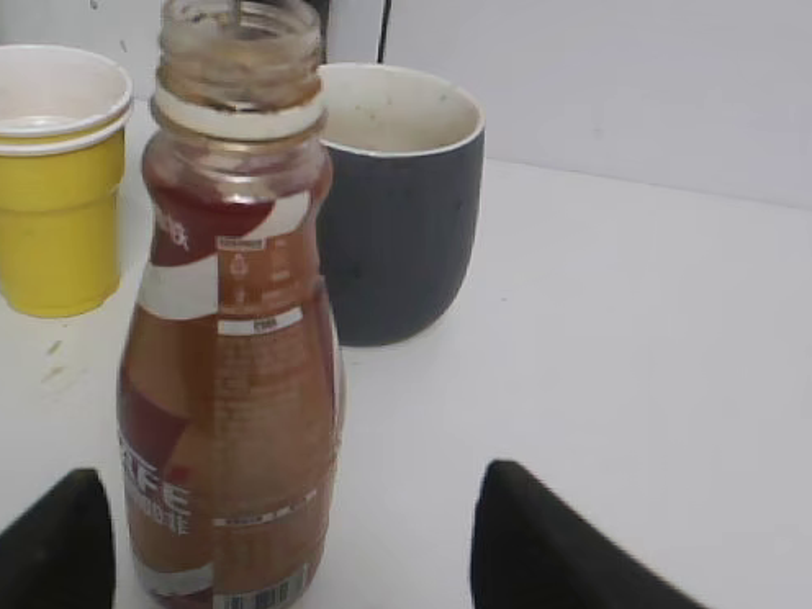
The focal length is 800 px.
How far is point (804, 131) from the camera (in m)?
0.404
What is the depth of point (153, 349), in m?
0.168
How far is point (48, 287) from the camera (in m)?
0.307
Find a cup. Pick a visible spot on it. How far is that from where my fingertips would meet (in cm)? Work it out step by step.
Where the fingertips would meet: pixel (298, 532), depth ~ 12.1 cm
Cup: pixel (403, 138), depth ~ 32.8 cm
Ahead = object depth - fingertip depth = 32.8 - 12.1 = 20.7 cm
Right of the fingertips ~ 4.1 cm
Down from the fingertips ~ -11.7 cm
Straight-line distance = sqrt(ahead**2 + right**2 + down**2) = sqrt(20.7**2 + 4.1**2 + (-11.7)**2) = 24.1 cm
